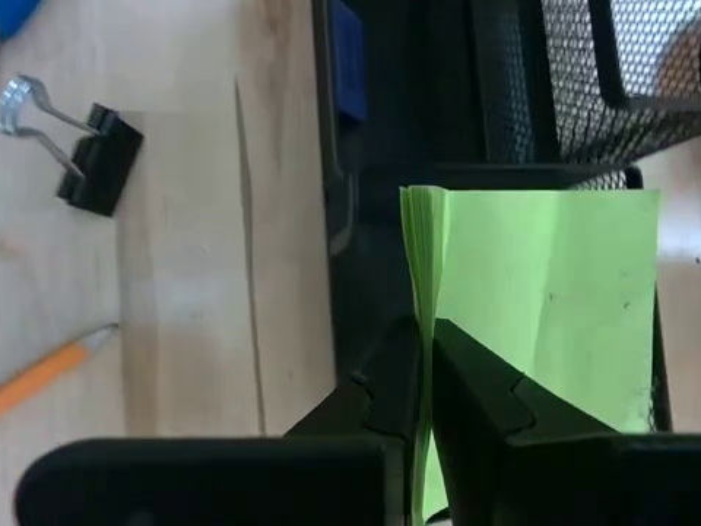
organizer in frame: Y.
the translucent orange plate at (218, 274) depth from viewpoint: Not in this picture.
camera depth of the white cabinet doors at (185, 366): Not in frame.
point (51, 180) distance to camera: 170 mm.
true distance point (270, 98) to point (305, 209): 46 mm.
